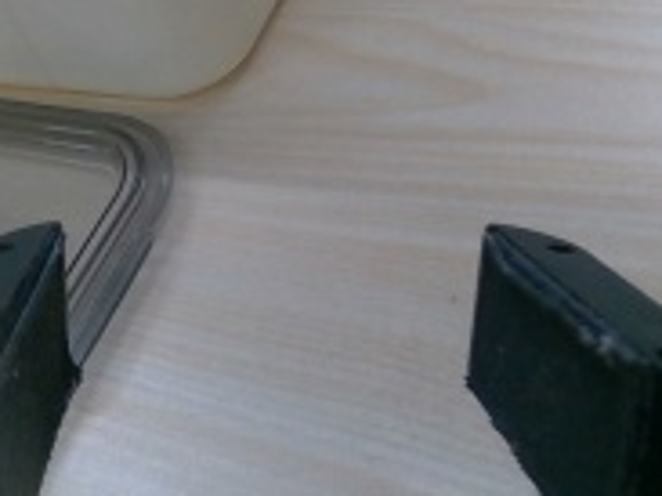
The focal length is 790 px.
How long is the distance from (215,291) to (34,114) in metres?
0.095

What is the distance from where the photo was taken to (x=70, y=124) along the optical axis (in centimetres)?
22.4

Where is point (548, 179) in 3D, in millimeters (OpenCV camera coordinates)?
(48, -16, 188)

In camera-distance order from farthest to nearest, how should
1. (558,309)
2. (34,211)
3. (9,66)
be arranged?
(9,66)
(34,211)
(558,309)

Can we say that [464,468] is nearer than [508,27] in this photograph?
Yes

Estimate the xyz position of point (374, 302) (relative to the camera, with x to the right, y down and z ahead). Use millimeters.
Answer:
(9, 12, 174)

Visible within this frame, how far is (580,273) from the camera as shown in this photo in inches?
3.59

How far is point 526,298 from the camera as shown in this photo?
0.092 meters

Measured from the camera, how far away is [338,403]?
160 mm

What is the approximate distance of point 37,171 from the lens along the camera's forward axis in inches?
8.47

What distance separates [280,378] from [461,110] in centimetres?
8.5

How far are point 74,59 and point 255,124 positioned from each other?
0.184 feet

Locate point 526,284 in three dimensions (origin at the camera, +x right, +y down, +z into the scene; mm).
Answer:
(21, 4, 92)

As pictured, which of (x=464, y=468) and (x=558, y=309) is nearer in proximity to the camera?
(x=558, y=309)

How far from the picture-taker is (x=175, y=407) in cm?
16.4

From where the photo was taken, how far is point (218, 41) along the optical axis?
8.36 inches

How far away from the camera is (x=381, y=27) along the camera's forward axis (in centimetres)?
23.1

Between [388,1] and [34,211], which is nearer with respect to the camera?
[34,211]

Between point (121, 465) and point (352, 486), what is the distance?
0.155 ft

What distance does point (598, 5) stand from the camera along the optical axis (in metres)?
0.223

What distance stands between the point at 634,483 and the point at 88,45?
7.07 inches

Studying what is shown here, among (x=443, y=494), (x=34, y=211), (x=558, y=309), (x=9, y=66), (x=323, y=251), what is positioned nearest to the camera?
(x=558, y=309)

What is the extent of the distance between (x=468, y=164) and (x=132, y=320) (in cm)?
8.8
